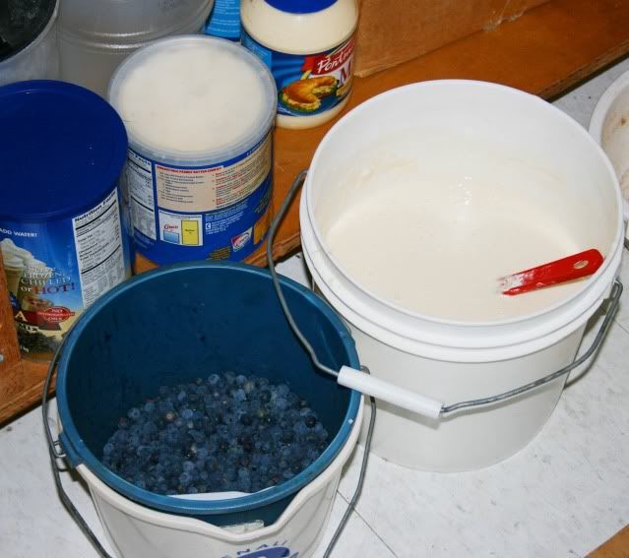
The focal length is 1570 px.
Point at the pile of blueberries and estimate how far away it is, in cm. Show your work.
Position in the image: (217, 437)
Edges: (102, 451), (323, 427)
Span in pixels = √((323 − 102)² + (451 − 427)²) = 222 px
Physical span ≈ 20.4 cm
Depth = focal length × physical span / span in pixels = 1570 × 20.4 / 222 = 144.3 cm
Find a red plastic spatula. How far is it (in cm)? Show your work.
Position in the image: (552, 273)
Edges: (499, 287), (602, 258)
Span in pixels = √((602 − 499)² + (287 − 258)²) = 107 px
Physical span ≈ 9.8 cm
Depth = focal length × physical span / span in pixels = 1570 × 9.8 / 107 = 143.8 cm
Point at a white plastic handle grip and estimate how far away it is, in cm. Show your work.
Position in the image: (389, 393)
Edges: (339, 373), (440, 411)
Span in pixels = √((440 − 339)² + (411 − 373)²) = 108 px
Physical span ≈ 9.1 cm
Depth = focal length × physical span / span in pixels = 1570 × 9.1 / 108 = 132.3 cm
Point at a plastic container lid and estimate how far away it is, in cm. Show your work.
Position in the image: (191, 100)
Edges: (108, 94), (276, 104)
Span in pixels = √((276 − 108)² + (104 − 94)²) = 168 px
Physical span ≈ 15.3 cm
Depth = focal length × physical span / span in pixels = 1570 × 15.3 / 168 = 143.0 cm
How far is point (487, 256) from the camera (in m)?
1.489
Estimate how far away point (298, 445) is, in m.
1.432
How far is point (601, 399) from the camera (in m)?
1.592
